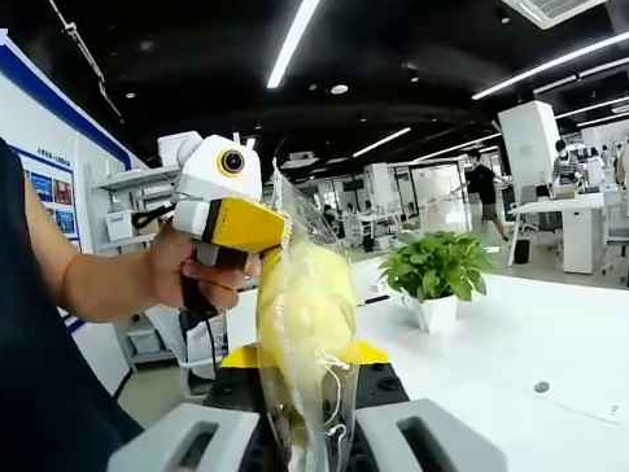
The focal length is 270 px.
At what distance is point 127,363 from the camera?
198.7 cm

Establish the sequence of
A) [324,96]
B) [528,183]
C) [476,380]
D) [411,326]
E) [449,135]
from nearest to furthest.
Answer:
[476,380]
[411,326]
[324,96]
[528,183]
[449,135]

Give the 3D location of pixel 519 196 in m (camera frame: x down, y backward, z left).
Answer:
(-0.739, -4.493, -4.288)

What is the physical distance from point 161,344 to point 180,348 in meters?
1.29

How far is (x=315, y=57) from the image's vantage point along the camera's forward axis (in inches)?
97.71

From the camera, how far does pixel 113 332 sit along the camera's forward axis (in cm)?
192.3

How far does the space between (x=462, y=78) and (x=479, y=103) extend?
5.067ft

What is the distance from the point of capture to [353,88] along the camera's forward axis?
337.4 cm

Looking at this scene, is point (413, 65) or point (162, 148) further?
point (413, 65)

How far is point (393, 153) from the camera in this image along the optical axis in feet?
19.41

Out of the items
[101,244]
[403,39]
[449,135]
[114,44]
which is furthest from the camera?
[449,135]

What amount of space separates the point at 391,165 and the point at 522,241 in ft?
11.96

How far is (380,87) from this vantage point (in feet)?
11.15

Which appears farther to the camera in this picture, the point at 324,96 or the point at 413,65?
the point at 324,96

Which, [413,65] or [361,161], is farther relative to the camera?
[361,161]

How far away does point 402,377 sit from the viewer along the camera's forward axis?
2.006 ft

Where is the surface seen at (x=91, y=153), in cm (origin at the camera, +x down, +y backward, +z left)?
(-75.8, -190.4, 216.3)

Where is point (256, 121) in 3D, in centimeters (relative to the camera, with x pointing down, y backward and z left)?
(-179.0, -394.2, 91.1)

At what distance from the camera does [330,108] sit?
156.17 inches

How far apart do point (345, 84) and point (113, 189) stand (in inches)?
122.46

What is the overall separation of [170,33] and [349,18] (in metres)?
1.56

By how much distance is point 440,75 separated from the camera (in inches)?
120.81

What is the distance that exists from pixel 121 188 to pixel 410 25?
3355mm
